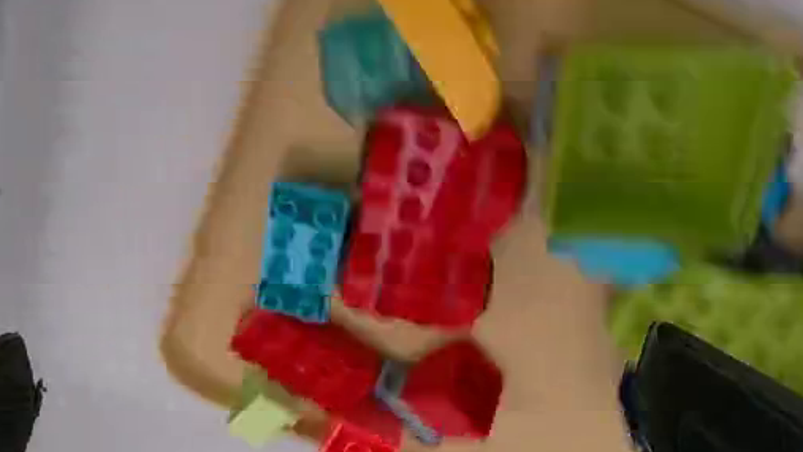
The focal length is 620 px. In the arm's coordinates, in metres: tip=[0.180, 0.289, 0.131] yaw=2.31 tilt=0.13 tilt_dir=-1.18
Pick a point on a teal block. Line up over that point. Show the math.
Teal block: pixel (371, 65)
Going straight down, the gripper lands at: (380, 78)
Offset right in the image ~ -0.004 m
Offset up in the image ~ 0.004 m
Image right, in the arm's axes = (cos(yaw), sin(yaw)) = (cos(2.31), sin(2.31)) = (-0.674, 0.739)
Image up, in the arm's axes = (-sin(yaw), cos(yaw)) = (-0.739, -0.674)
Move = offset right * image right + offset up * image up = -0.004 * (-0.674, 0.739) + 0.004 * (-0.739, -0.674) = (0.000, -0.006) m
Target = tip + move = (0.180, 0.289) + (0.000, -0.006) = (0.180, 0.283) m
Length of the move = sqrt(0.000**2 + (-0.006)**2) = 0.006 m
Lined up before moving (within 0.02 m)? 0.006 < 0.02, so yes
